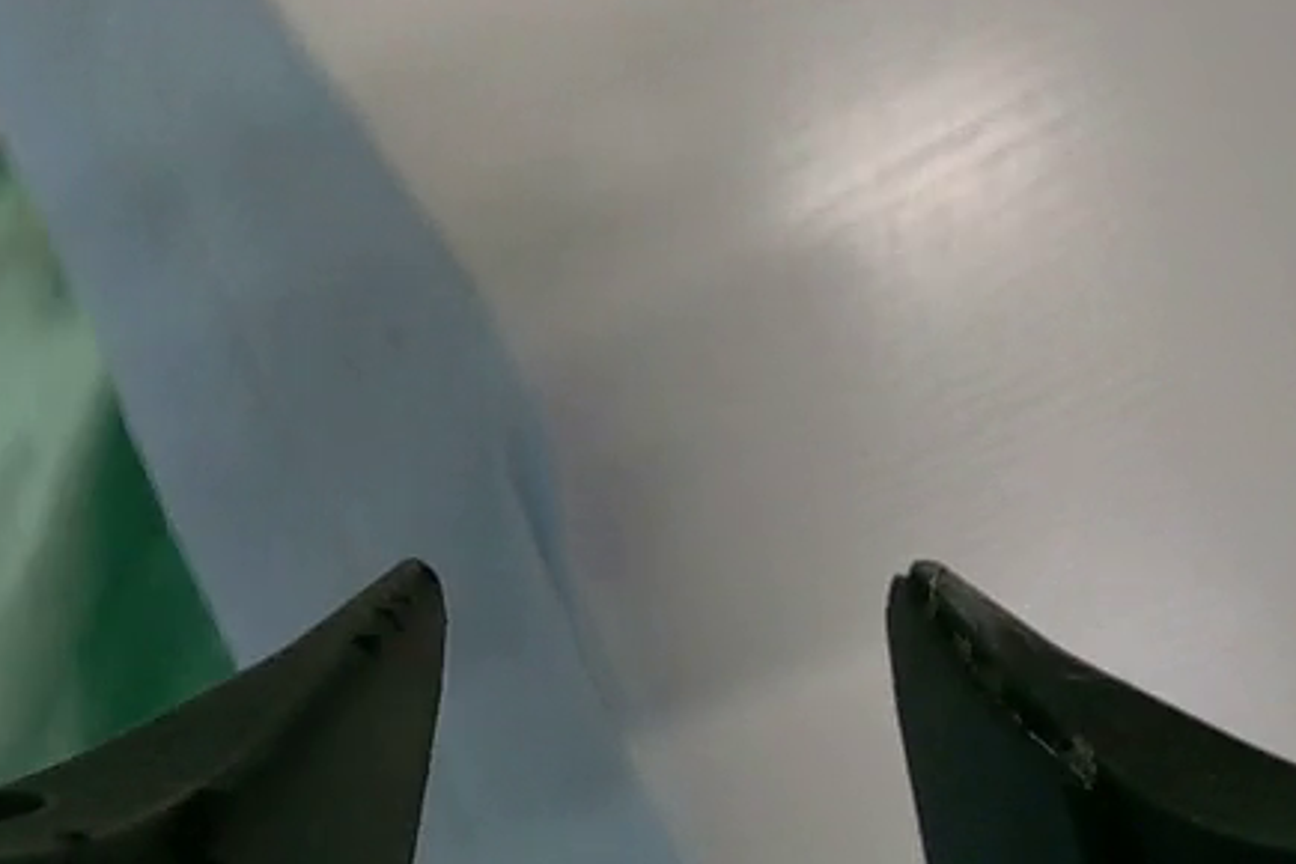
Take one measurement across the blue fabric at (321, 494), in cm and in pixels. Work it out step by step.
Physical span ≈ 8.2 cm
Edge pixels: (187, 554), (527, 404)
Apparent span = √((527 − 187)² + (554 − 404)²) = 372 px
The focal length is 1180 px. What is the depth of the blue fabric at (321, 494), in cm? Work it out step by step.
Distance from the camera = focal length × physical span / apparent span = 1180 × 8.2 / 372 = 26.0 cm
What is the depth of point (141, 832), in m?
0.07
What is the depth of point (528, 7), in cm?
24.9
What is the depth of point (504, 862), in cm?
27.6
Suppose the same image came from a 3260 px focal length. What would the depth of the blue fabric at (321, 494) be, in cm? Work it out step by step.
Distance from the camera = focal length × physical span / apparent span = 3260 × 8.2 / 372 = 71.9 cm
